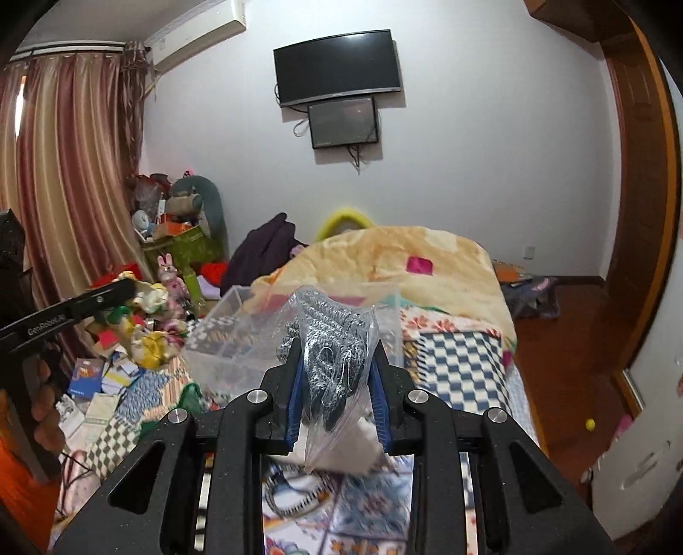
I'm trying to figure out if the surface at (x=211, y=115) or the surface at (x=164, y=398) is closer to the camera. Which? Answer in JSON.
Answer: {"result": "surface at (x=164, y=398)"}
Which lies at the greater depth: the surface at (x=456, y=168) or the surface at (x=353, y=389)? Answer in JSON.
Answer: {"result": "surface at (x=456, y=168)"}
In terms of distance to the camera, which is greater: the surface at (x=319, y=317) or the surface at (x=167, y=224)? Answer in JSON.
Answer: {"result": "surface at (x=167, y=224)"}
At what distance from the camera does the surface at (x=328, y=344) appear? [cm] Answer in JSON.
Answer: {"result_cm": 10.6}
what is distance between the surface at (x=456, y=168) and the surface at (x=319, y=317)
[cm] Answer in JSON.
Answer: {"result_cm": 162.0}
